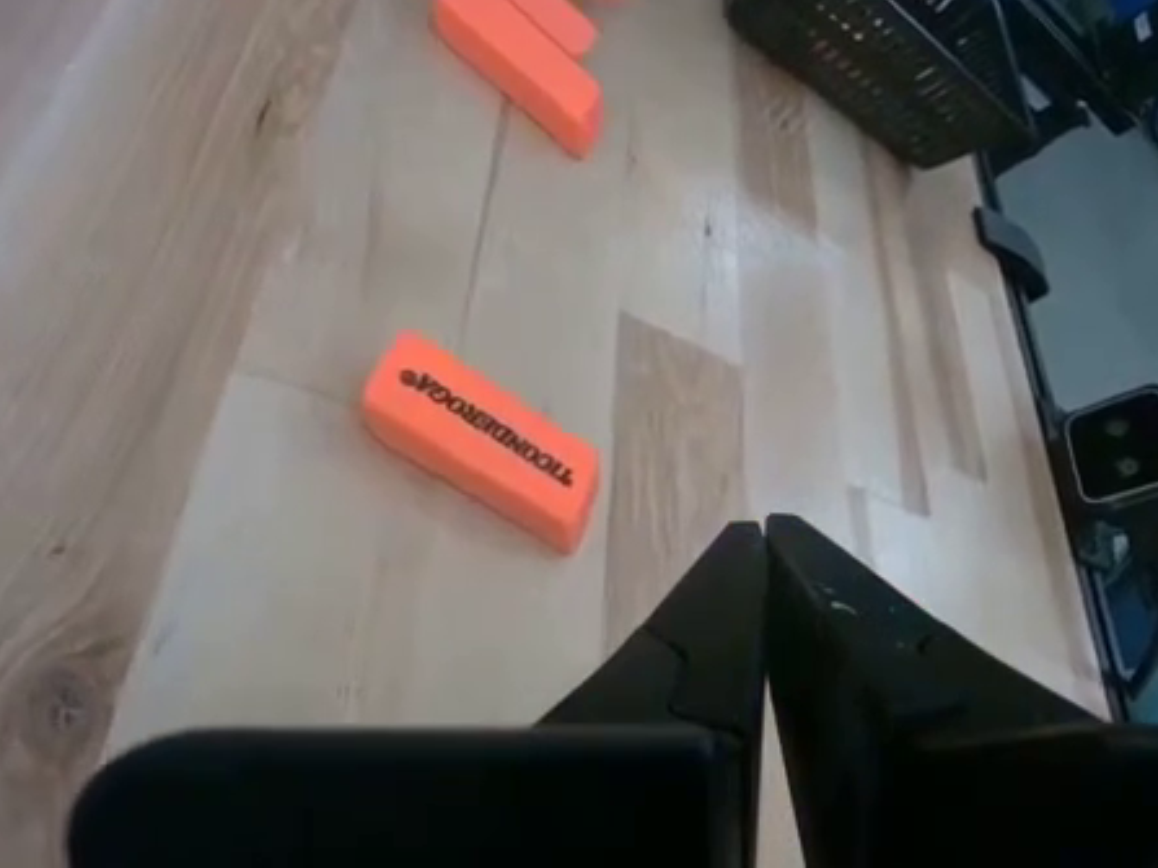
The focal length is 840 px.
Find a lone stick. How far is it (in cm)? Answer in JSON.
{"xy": [480, 439], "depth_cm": 17.5}
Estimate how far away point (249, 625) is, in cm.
14.3
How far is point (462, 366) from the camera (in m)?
0.179
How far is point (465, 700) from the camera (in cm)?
16.2
